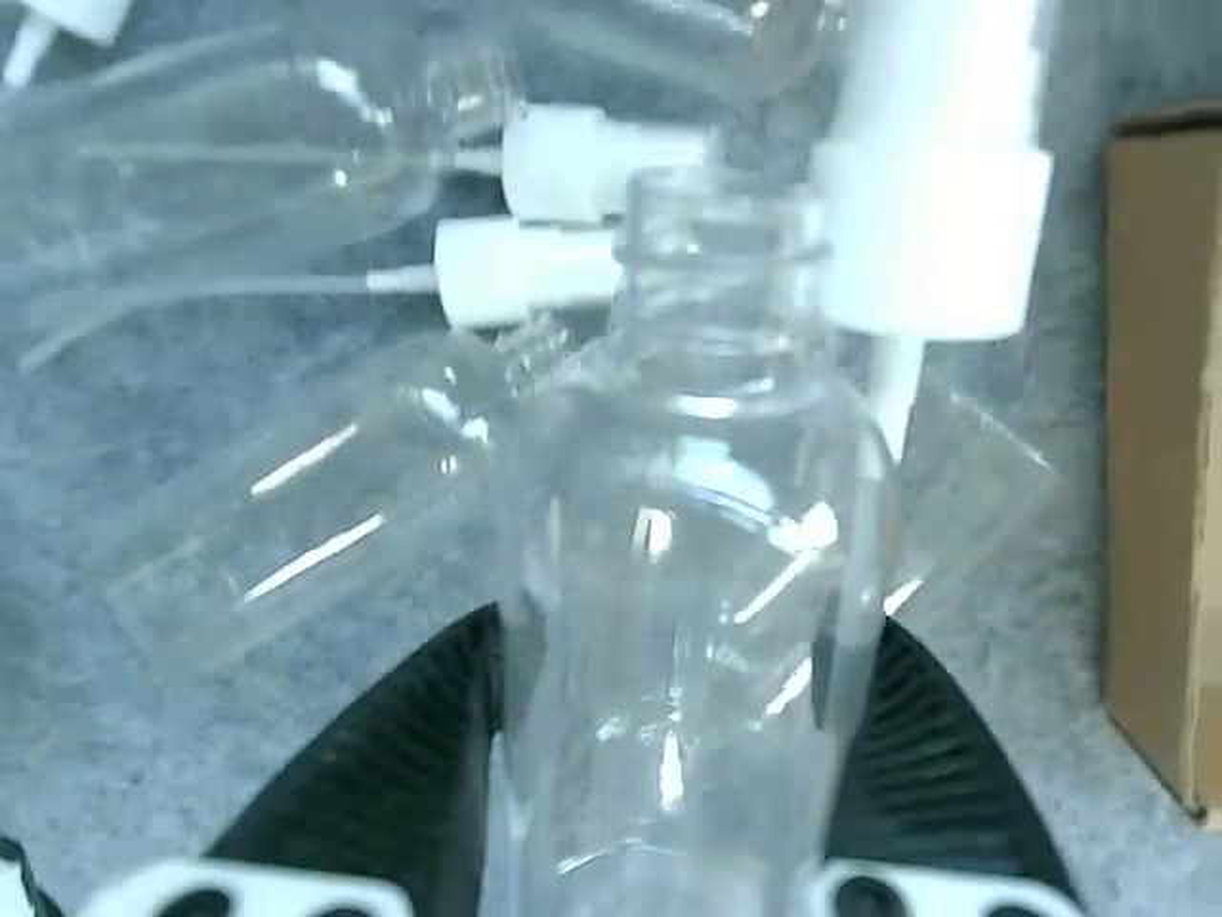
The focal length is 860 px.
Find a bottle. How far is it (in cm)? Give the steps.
Location: (333, 501)
Edges: (297, 400), (396, 575)
Size in pixels = sqrt((396 - 297)^2 + (575 - 400)^2) = 201 px
True size ≈ 4.8 cm
Distance = focal length * true size / size in pixels = 860 * 4.8 / 201 = 20.5 cm
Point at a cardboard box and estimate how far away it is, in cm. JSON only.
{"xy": [1165, 157], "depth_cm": 16.8}
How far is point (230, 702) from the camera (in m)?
0.226
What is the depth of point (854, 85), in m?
0.168
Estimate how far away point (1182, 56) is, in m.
0.176
